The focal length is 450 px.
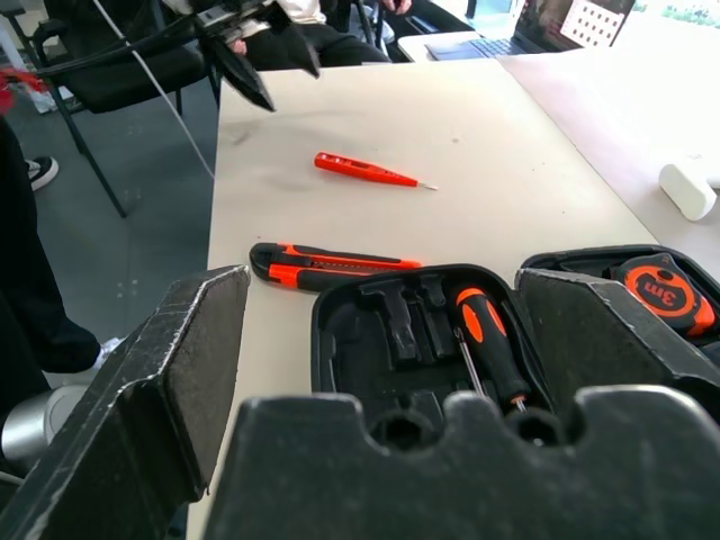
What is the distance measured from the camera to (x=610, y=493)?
40 millimetres

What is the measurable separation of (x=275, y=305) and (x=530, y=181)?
0.252 metres

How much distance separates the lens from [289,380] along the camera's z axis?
0.885ft

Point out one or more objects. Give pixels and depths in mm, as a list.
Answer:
- orange-handled screwdriver (492,342): 280 mm
- tape measure (665,290): 299 mm

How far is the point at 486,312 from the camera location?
0.965ft

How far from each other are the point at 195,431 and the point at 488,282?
27.5cm

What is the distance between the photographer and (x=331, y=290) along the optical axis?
29.5 cm

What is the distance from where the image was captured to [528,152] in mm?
429

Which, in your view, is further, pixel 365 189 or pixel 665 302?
pixel 365 189

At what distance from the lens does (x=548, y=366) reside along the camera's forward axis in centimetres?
9.0

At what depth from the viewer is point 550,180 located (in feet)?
1.317

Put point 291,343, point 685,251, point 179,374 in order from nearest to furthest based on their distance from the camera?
point 179,374, point 291,343, point 685,251

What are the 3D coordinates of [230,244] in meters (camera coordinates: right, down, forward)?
(-0.101, -0.019, 0.355)

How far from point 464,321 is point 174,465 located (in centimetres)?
25.3

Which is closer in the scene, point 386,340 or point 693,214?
point 386,340

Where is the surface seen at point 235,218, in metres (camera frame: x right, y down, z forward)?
(-0.102, -0.042, 0.377)

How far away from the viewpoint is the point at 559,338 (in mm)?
85

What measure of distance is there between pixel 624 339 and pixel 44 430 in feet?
1.384
